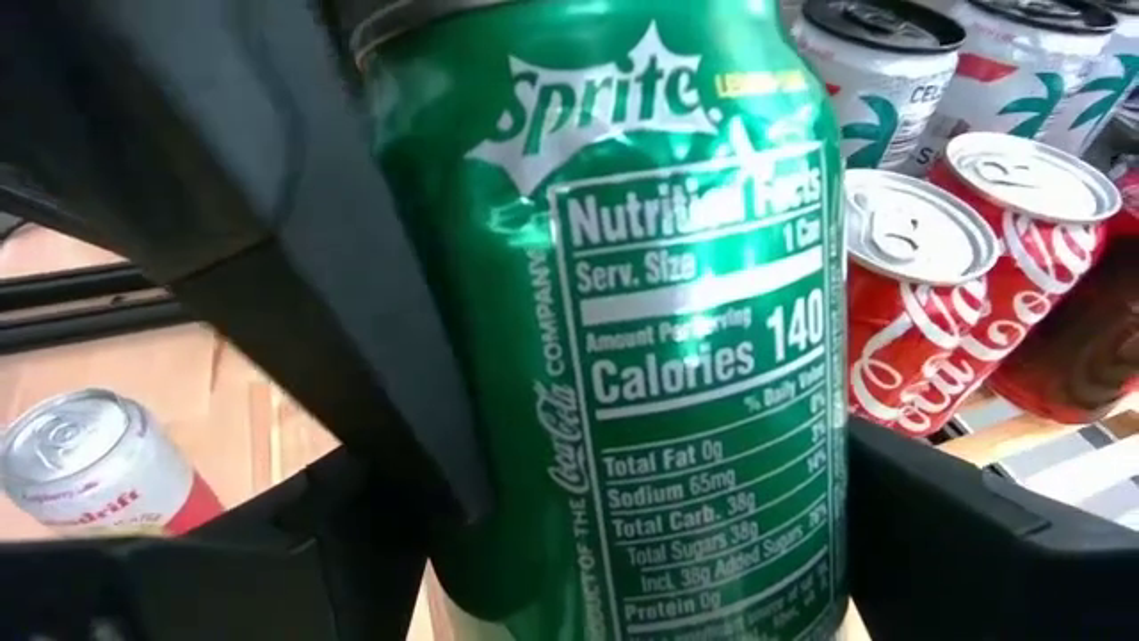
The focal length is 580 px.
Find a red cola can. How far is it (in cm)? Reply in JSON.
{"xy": [919, 237], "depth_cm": 16.9}
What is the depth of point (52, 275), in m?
0.508
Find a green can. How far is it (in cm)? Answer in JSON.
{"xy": [607, 134], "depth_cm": 5.6}
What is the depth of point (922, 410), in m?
0.192
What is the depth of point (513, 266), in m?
0.059
